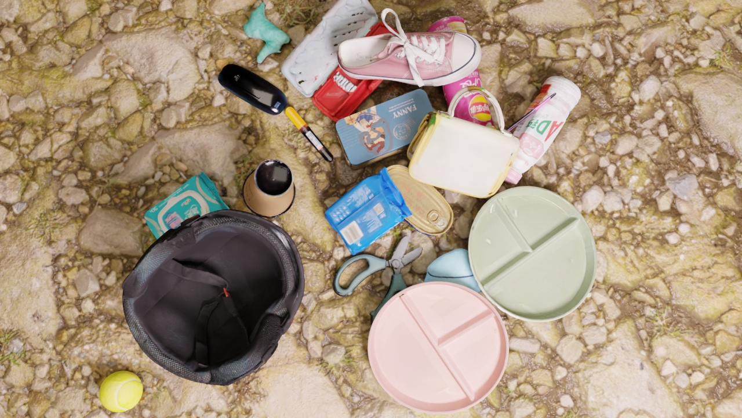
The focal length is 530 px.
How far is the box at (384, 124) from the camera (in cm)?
92.9
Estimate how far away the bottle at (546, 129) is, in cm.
92.7
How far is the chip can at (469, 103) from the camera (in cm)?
93.3
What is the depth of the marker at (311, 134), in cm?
95.2
